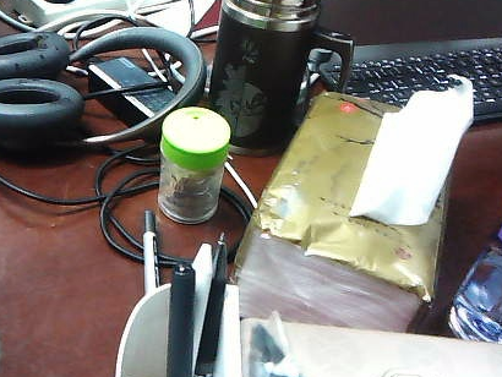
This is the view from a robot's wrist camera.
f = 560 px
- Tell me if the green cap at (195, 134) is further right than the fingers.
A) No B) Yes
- B
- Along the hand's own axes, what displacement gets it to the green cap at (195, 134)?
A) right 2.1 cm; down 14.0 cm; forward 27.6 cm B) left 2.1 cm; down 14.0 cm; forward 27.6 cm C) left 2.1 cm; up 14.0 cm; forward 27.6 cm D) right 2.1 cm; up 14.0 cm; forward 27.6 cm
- A
